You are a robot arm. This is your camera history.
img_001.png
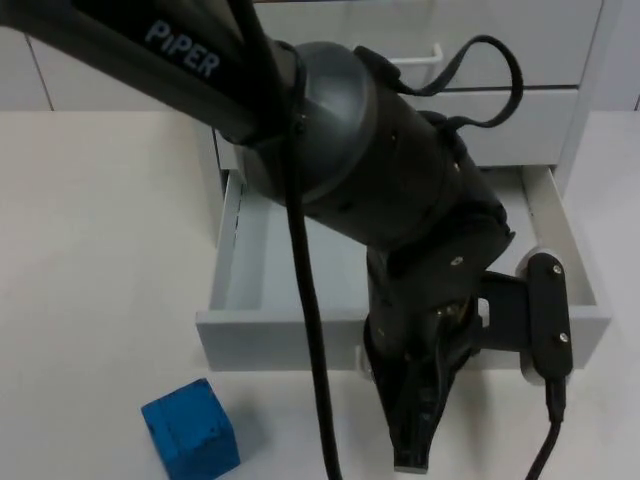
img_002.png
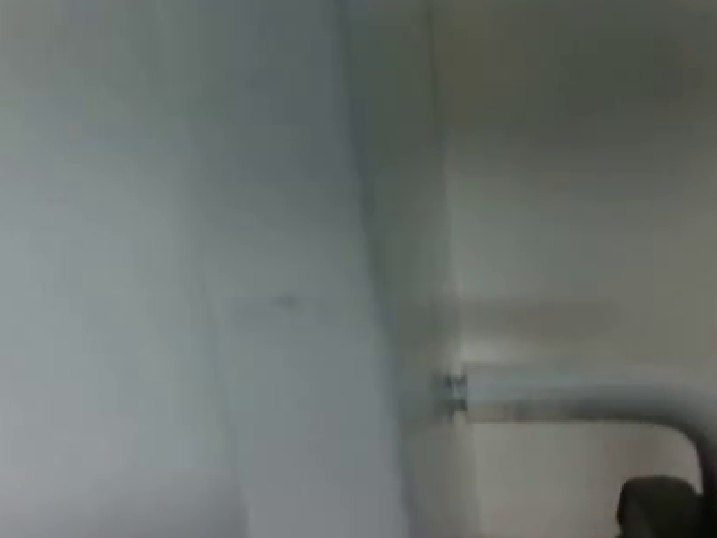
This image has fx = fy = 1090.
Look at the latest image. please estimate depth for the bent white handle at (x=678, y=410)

About 12.1 centimeters.

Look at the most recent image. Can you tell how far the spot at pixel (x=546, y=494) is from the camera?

About 14.5 centimeters.

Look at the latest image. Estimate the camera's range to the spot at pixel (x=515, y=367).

About 13.7 centimeters.

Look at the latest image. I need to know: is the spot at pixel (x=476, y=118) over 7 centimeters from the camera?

Yes.

